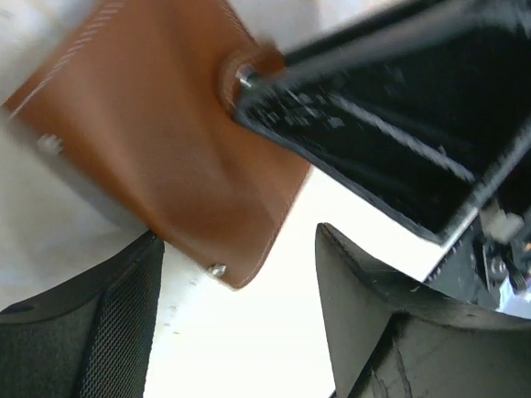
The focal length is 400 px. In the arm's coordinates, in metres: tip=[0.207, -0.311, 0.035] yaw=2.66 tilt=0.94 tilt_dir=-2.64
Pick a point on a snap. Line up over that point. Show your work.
Snap: at (243, 76)
Spot straight below the gripper: (232, 230)
Error right in the picture ≈ -0.001 m
Error up in the picture ≈ 0.057 m
Picture right, in the arm's axes = (cos(yaw), sin(yaw)) = (cos(2.66), sin(2.66)) = (-0.886, 0.463)
Picture up, in the arm's axes = (-sin(yaw), cos(yaw)) = (-0.463, -0.886)
Move = error right · picture right + error up · picture up = -0.001 · (-0.886, 0.463) + 0.057 · (-0.463, -0.886) = (-0.026, -0.051) m
Target = tip + move = (0.207, -0.311) + (-0.026, -0.051) = (0.181, -0.362) m
Distance to move = √((-0.026)² + (-0.051)²) = 0.057 m
Lined up already (within 0.02 m)? 0.057 ≥ 0.02, so no
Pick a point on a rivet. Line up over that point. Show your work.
Rivet: at (217, 272)
Spot straight below the gripper: (232, 230)
Error right in the picture ≈ -0.006 m
Error up in the picture ≈ -0.016 m
Picture right, in the arm's axes = (cos(yaw), sin(yaw)) = (cos(2.66), sin(2.66)) = (-0.886, 0.463)
Picture up, in the arm's axes = (-sin(yaw), cos(yaw)) = (-0.463, -0.886)
Move = error right · picture right + error up · picture up = -0.006 · (-0.886, 0.463) + (-0.016) · (-0.463, -0.886) = (0.013, 0.011) m
Target = tip + move = (0.207, -0.311) + (0.013, 0.011) = (0.220, -0.300) m
Distance to move = √(0.013² + 0.011²) = 0.017 m
Lined up already (within 0.02 m)? 0.017 < 0.02, so yes
